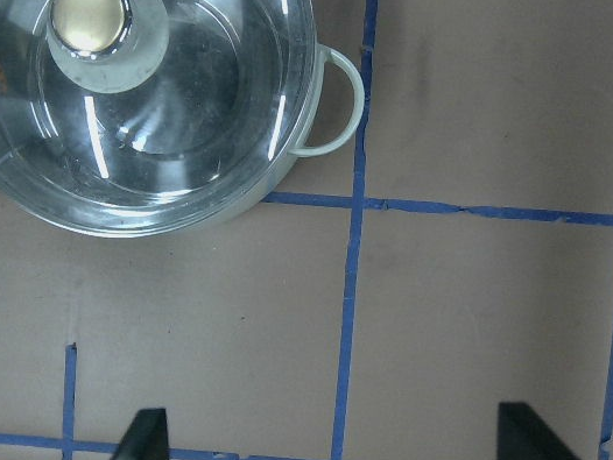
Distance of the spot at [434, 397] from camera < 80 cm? yes
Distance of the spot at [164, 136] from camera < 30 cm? no
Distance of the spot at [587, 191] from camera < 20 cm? no
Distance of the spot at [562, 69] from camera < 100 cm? yes
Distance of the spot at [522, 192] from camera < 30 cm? no
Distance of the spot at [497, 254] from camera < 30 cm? no
